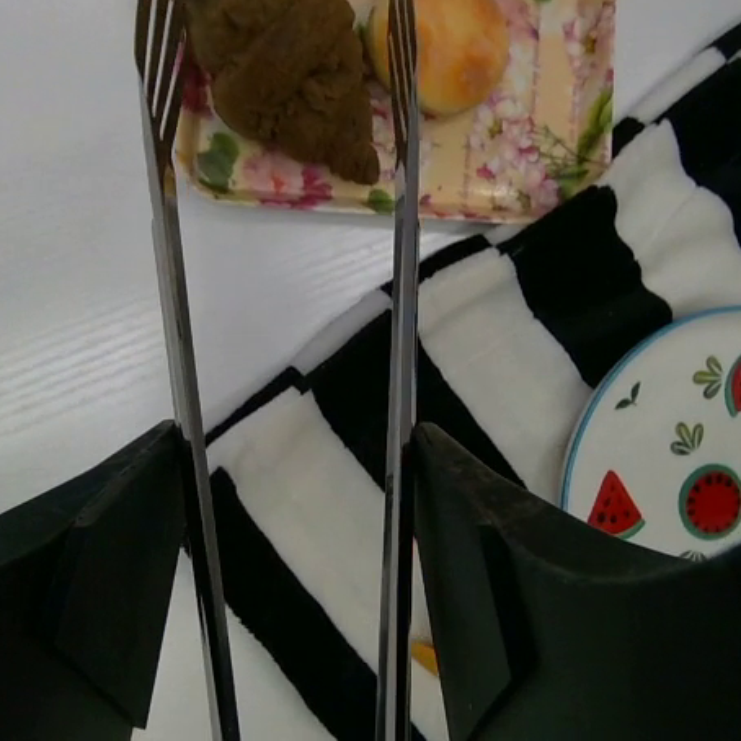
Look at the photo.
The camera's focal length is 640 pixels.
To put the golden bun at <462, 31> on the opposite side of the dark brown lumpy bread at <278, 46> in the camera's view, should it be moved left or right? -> left
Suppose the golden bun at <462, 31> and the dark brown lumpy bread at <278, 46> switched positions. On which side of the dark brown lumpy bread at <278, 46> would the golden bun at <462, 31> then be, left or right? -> left
